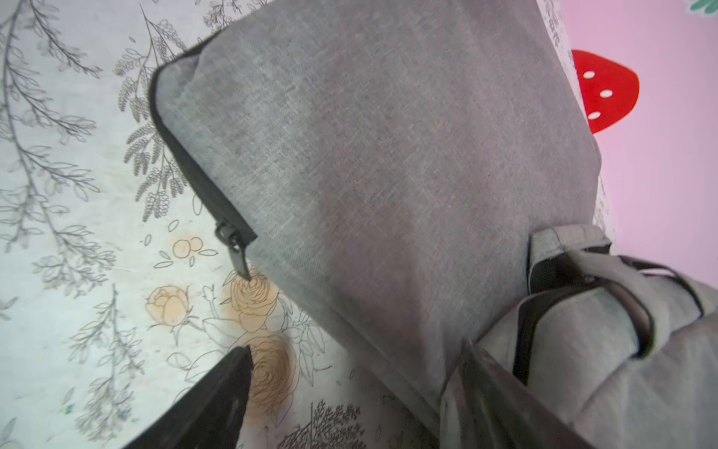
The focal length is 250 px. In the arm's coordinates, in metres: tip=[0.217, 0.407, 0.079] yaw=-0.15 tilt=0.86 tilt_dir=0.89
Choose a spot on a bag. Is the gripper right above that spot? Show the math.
Bag: pixel (377, 136)
Spot straight below the gripper: (301, 336)
Error right in the image ≈ 0.015 m
Error up in the image ≈ 0.097 m
Image right, in the arm's axes = (cos(yaw), sin(yaw)) = (cos(-0.15), sin(-0.15)) = (0.989, -0.149)
Image up, in the arm's axes = (-sin(yaw), cos(yaw)) = (0.149, 0.989)
Move = error right · image right + error up · image up = 0.015 · (0.989, -0.149) + 0.097 · (0.149, 0.989) = (0.029, 0.094) m
Target = tip + move = (0.217, 0.407) + (0.029, 0.094) = (0.246, 0.501) m
Distance to move = √(0.029² + 0.094²) = 0.098 m
Lined up (within 0.02 m)? 0.098 ≥ 0.02, so no
